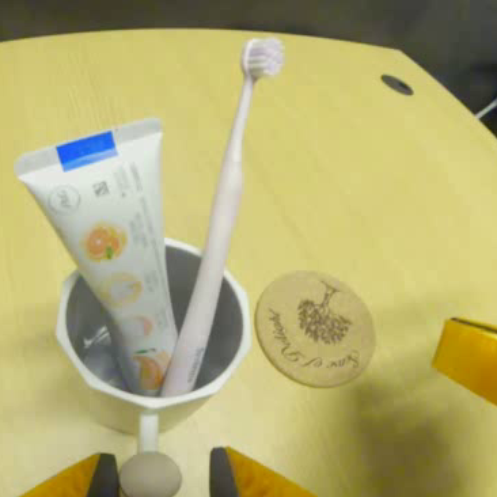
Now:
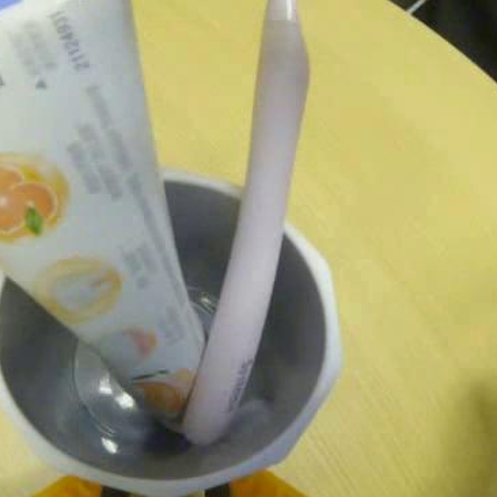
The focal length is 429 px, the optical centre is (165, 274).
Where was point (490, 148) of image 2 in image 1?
out of view
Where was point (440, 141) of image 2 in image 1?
[484, 224]
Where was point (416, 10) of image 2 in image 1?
[483, 115]
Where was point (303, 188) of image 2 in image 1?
[382, 238]
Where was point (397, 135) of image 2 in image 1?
[452, 214]
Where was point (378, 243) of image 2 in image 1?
[429, 285]
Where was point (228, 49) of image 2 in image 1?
[338, 130]
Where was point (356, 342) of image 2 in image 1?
[408, 347]
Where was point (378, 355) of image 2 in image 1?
[422, 359]
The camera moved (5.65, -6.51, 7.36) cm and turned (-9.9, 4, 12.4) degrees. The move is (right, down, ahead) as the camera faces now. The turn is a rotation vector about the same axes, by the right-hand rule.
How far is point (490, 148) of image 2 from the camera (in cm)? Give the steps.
In image 1: out of view, so can't triangulate
Depth by eye ≈ 28.4 cm
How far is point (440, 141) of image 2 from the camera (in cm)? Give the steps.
In image 1: (484, 224)
Lens distortion: too large to triangulate
Depth by eye ≈ 28.3 cm
